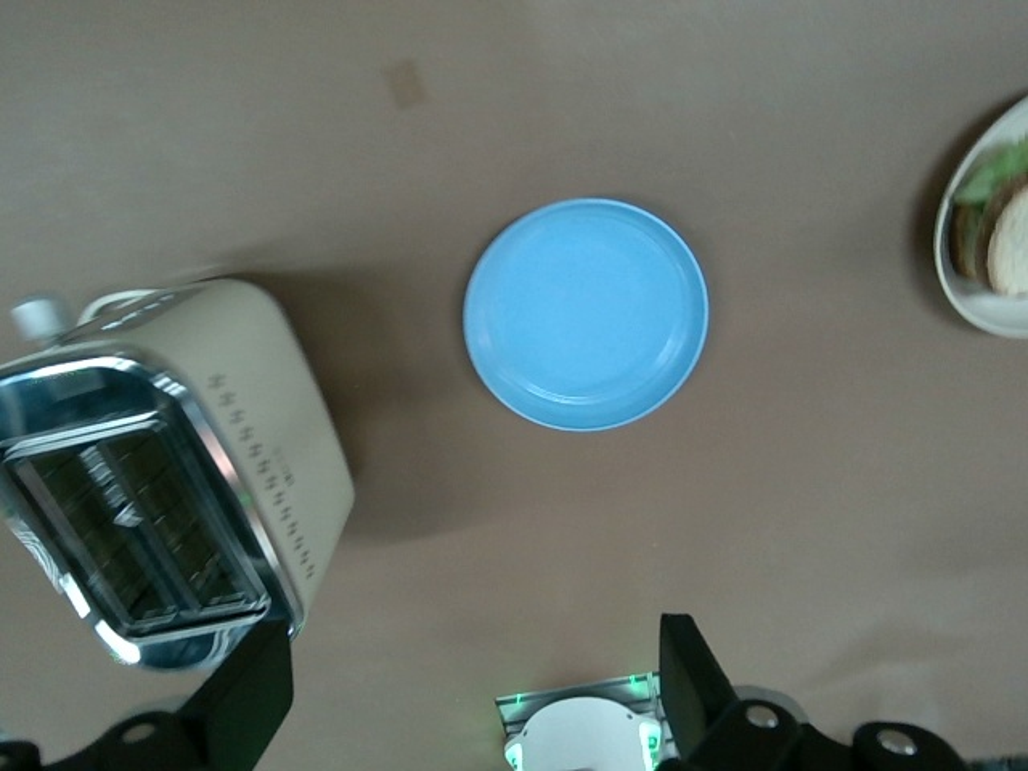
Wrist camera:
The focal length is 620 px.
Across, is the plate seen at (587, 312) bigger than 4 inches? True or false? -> True.
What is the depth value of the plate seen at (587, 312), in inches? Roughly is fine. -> Around 21 inches.
